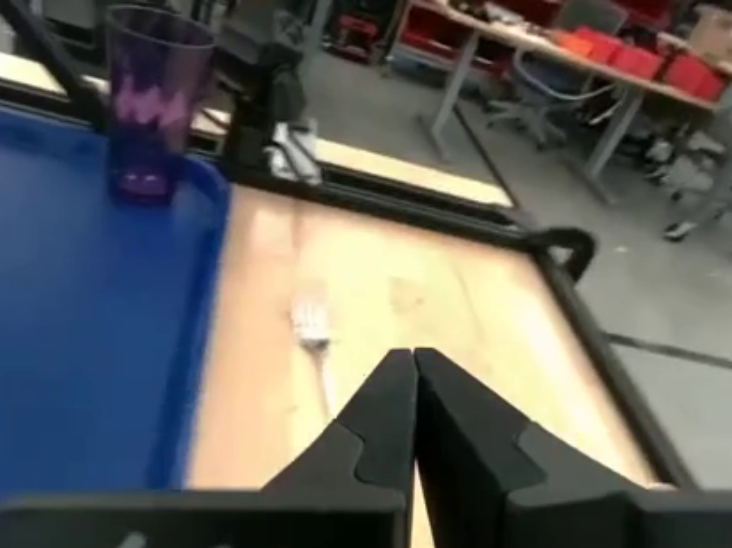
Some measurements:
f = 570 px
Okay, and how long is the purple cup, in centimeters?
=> 16.5
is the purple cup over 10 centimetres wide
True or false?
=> false
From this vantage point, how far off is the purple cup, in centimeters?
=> 46.7
